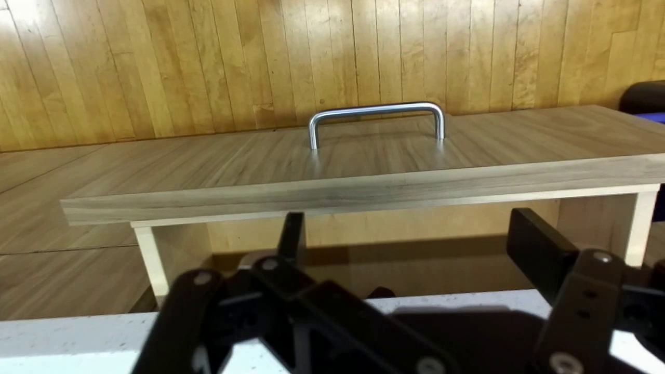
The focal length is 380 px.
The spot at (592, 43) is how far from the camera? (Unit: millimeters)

961 millimeters

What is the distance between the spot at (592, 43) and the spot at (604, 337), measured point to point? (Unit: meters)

1.132 meters

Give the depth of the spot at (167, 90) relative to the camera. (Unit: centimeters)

102.4 centimeters

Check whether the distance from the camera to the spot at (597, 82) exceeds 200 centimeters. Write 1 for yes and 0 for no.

0

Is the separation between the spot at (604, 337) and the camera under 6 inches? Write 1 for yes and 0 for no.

1

